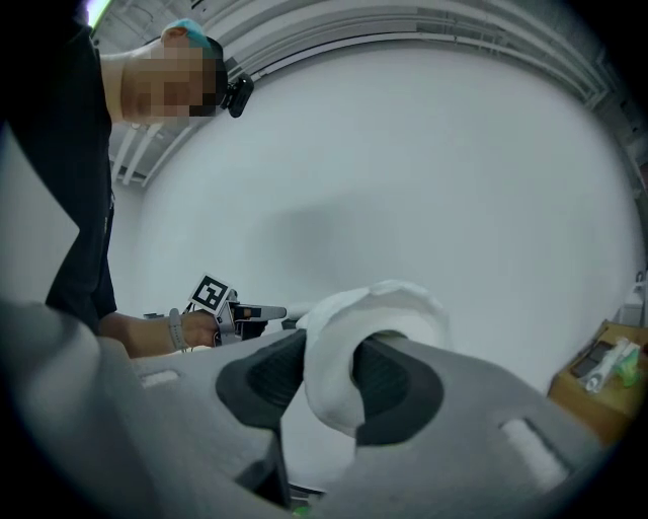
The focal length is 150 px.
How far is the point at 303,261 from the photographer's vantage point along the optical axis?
43.1 cm

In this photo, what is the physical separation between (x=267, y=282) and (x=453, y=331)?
0.537 meters

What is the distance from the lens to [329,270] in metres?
0.406

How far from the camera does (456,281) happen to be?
31.5 cm

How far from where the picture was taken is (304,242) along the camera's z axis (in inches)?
17.24

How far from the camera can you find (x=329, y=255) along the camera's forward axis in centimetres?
41.1

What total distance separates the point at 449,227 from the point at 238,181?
0.773 m

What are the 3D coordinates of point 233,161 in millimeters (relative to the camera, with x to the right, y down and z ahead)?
(-450, -464, 611)

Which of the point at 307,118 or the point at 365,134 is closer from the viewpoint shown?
the point at 365,134

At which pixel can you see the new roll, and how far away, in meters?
[375,330], 0.089 meters

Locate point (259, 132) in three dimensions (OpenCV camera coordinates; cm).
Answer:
(-32.2, -60.7, 59.2)

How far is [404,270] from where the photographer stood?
0.353 meters

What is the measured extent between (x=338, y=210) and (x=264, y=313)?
322 millimetres

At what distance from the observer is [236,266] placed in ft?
1.651

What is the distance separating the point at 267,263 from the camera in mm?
465

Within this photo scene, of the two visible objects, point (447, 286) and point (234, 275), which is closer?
point (447, 286)

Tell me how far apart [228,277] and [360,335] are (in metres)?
0.568

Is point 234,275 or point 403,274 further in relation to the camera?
point 234,275
